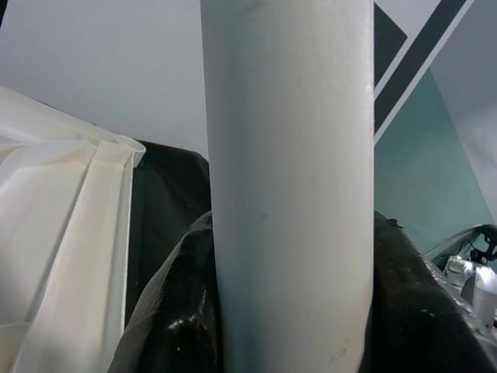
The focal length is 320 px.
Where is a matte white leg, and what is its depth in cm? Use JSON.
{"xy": [290, 195], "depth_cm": 5.5}
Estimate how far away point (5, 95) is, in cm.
44.9
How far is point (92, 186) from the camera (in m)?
0.372
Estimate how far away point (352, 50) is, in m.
0.056
